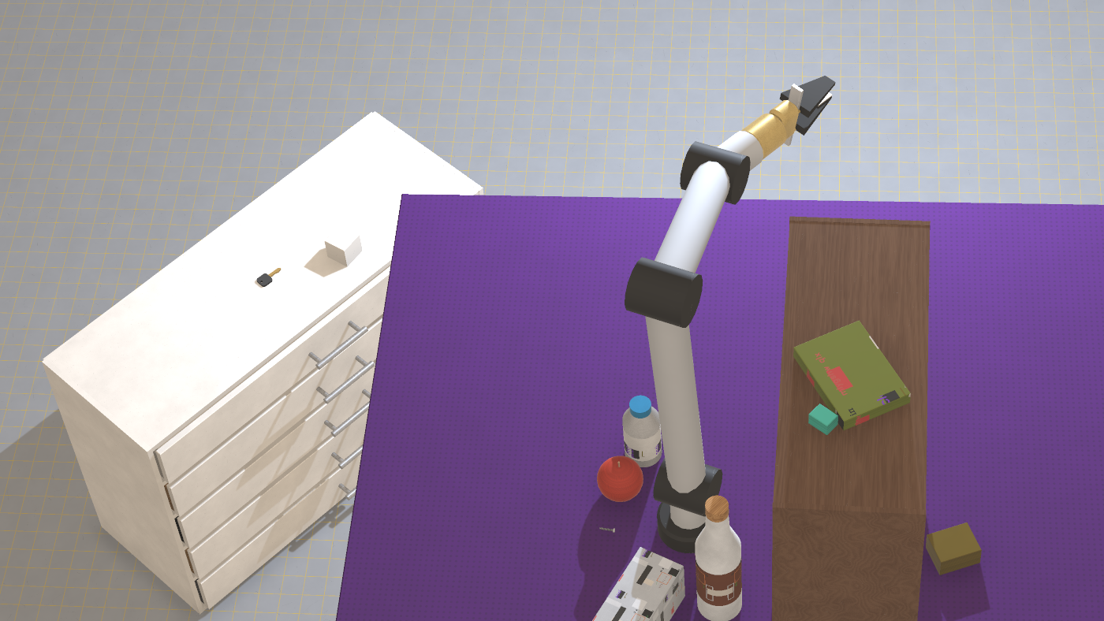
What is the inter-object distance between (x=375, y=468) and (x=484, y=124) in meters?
1.67

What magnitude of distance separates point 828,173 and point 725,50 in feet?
1.31

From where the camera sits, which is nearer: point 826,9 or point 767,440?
point 767,440

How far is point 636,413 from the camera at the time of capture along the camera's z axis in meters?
3.48

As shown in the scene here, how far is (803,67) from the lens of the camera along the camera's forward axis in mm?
5180

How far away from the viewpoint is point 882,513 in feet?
9.62

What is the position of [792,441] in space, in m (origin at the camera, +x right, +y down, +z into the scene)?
(0.285, 0.155, 3.003)

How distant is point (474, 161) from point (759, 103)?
58.8cm

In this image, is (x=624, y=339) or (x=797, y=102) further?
(x=624, y=339)

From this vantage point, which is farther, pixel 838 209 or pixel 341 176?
pixel 341 176

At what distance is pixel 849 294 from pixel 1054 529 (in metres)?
0.54

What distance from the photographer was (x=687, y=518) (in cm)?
342.4

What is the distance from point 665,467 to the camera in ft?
11.11

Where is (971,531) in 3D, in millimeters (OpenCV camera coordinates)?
(563, 297, 3414)

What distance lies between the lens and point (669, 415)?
126.53 inches

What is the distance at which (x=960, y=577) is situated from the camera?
3.41 m

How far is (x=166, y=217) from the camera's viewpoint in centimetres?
503.6
